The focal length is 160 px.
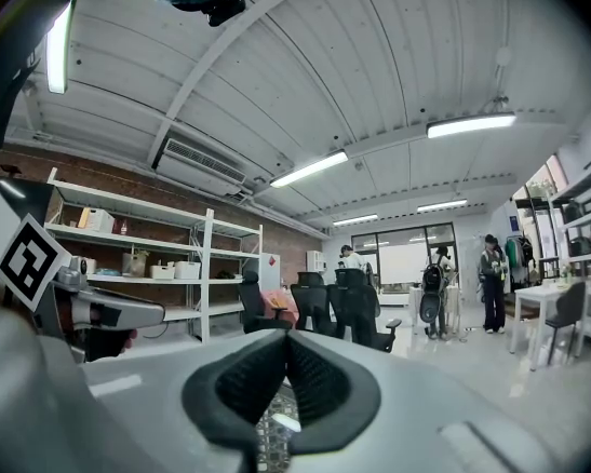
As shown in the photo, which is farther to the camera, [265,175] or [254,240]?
[254,240]

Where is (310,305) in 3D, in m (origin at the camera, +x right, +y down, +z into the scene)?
(0.175, 0.769, 1.724)

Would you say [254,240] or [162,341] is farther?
[254,240]

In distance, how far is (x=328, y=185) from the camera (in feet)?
10.77

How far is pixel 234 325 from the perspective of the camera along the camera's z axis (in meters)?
2.55

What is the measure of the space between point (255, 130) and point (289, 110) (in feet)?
1.70

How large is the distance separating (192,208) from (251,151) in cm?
137.5

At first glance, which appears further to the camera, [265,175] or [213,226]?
[265,175]

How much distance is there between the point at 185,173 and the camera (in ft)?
6.81

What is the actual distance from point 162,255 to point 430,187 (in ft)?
17.09

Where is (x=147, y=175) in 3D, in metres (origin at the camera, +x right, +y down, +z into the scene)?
(-2.208, -0.974, 1.853)

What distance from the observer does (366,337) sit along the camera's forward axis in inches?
45.55

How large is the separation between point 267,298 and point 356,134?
2.76 metres

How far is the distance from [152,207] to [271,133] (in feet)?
5.73

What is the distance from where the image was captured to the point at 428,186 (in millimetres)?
3001

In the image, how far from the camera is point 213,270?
101.12 inches

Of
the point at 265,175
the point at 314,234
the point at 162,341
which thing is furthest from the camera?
the point at 314,234

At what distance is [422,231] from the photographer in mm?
4089

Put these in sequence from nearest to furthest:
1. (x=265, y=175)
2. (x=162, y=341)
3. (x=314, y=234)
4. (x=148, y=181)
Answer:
(x=162, y=341), (x=148, y=181), (x=265, y=175), (x=314, y=234)

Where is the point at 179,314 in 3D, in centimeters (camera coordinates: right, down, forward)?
(-141.7, 94.3, 158.1)

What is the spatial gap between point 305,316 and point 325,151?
7.654 ft

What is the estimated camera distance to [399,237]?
449.2 centimetres

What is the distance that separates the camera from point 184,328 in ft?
6.44
